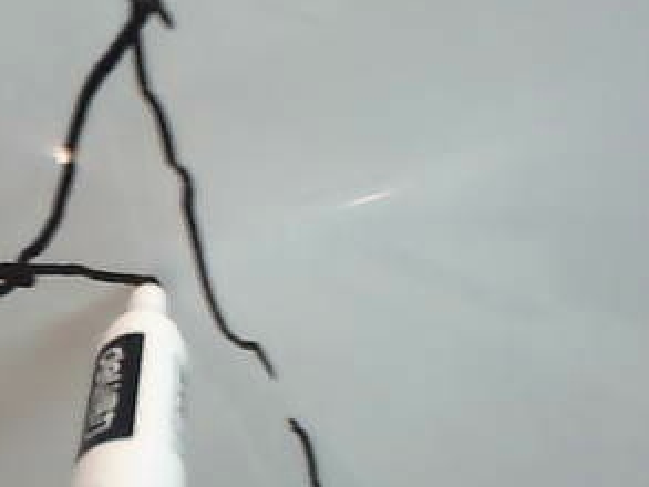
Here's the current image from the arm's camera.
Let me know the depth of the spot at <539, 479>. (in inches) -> Close to 6.8 inches.
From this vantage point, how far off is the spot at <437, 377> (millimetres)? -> Depth: 174 millimetres.
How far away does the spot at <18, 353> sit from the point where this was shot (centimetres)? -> 20.8 centimetres or so.
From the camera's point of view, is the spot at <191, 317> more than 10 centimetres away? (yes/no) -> Yes.
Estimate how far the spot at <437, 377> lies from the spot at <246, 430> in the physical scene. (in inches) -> Best guess: 1.6 inches.
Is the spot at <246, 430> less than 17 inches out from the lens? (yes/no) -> Yes.
